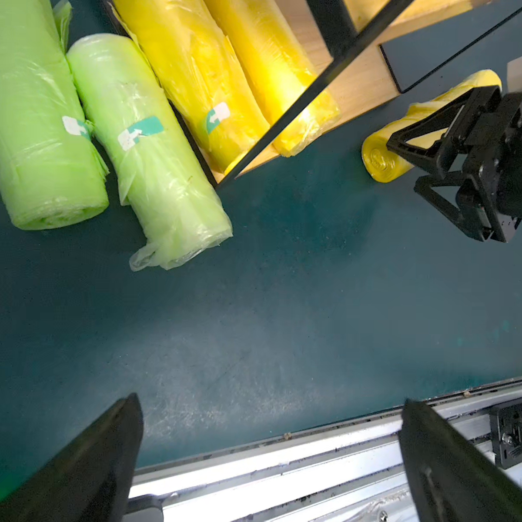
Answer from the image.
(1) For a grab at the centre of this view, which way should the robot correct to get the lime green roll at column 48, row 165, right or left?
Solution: Left.
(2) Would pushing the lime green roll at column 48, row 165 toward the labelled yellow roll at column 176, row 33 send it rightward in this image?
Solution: Yes.
